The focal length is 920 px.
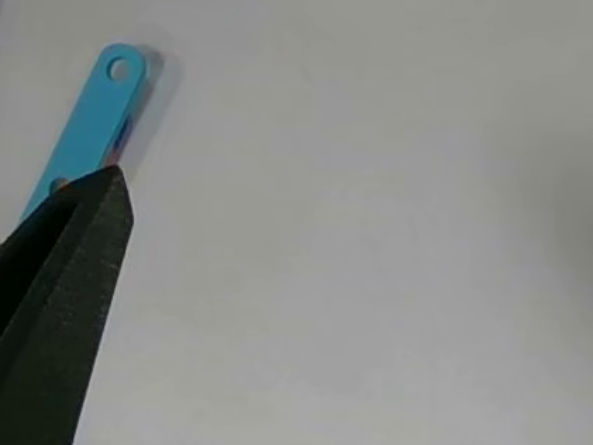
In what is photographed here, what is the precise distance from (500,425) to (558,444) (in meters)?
0.020

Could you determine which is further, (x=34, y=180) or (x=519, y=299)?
(x=34, y=180)

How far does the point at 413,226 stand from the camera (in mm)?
319

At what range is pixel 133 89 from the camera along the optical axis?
0.350 meters

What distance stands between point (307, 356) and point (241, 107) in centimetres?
9.6

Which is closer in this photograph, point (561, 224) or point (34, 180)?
point (561, 224)

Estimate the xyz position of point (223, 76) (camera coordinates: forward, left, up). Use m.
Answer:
(0.352, 0.026, 0.055)

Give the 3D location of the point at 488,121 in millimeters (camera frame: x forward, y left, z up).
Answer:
(316, -68, 35)

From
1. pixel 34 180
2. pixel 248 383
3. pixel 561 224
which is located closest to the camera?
pixel 561 224

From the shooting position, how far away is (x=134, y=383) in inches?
13.57

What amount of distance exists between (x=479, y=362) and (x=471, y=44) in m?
0.112

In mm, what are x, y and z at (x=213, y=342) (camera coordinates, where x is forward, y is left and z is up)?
(337, 29, -43)

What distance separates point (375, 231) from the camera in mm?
323

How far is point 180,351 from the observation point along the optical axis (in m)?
0.341

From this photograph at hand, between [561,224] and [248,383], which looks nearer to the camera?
[561,224]

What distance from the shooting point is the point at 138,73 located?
35.0 centimetres

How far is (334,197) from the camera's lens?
1.083 ft

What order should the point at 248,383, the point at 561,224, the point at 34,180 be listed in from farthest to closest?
1. the point at 34,180
2. the point at 248,383
3. the point at 561,224

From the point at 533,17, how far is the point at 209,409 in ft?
0.592

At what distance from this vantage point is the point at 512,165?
311 millimetres

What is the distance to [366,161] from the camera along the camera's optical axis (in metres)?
0.328

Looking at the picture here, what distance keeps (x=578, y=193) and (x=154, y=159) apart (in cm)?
15.8

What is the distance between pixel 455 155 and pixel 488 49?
0.040m
